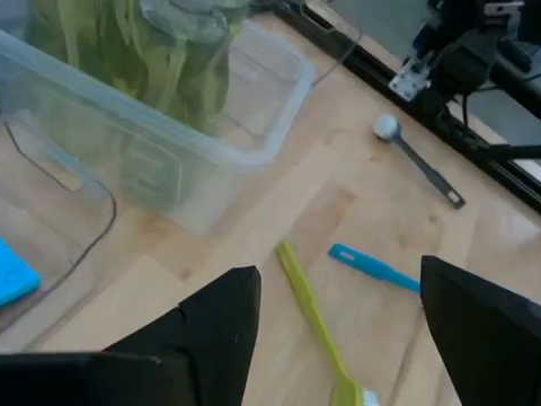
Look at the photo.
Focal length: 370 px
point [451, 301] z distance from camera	8.2 centimetres.
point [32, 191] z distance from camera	35.9 centimetres.
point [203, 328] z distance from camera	6.7 centimetres.
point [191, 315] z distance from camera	7.2 centimetres.
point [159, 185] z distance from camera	34.6 centimetres.
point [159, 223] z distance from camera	38.3 centimetres.
